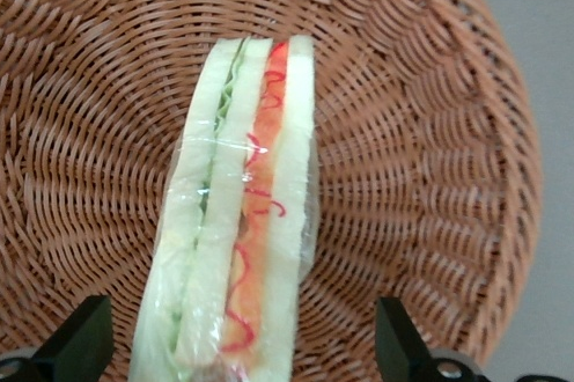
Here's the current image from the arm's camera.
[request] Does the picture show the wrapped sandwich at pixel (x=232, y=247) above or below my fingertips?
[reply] above
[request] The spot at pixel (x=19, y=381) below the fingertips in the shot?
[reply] yes
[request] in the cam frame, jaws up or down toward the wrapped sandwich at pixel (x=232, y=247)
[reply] up
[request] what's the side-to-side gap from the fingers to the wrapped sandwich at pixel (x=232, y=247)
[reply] left: 4 millimeters
